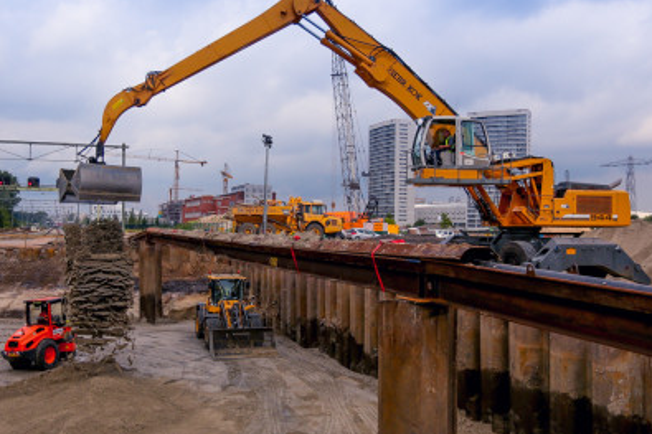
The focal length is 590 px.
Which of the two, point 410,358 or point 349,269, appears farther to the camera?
point 349,269

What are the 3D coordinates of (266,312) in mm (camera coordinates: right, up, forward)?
(-2333, -3705, 22856)

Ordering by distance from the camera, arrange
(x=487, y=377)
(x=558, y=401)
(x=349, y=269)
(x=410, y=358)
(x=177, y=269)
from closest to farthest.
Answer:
(x=410, y=358), (x=349, y=269), (x=558, y=401), (x=487, y=377), (x=177, y=269)

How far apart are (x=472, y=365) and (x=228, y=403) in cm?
507

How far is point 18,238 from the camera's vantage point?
4097 cm

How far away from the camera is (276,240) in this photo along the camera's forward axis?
11345 mm

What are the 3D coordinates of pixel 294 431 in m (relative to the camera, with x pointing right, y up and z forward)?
(-0.58, -3.86, 10.69)

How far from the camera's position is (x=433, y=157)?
45.3ft

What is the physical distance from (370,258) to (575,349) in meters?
4.41

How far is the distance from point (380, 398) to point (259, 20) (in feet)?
44.1

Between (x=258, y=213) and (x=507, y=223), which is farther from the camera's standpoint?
(x=258, y=213)

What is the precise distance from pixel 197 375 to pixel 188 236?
4.48 meters

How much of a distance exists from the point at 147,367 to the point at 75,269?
4.44 meters

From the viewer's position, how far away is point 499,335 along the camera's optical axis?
10350 mm

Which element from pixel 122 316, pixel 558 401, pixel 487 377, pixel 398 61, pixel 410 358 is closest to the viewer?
pixel 410 358

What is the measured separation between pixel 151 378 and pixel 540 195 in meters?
10.1

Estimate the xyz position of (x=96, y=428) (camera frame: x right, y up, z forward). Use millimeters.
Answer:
(-4037, -3719, 10080)

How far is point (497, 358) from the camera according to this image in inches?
409

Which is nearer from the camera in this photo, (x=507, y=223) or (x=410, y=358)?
(x=410, y=358)

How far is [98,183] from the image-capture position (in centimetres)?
1189

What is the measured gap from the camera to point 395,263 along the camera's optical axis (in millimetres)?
5388

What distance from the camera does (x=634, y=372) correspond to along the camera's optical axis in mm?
7856

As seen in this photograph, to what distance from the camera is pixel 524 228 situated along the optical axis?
1394 centimetres
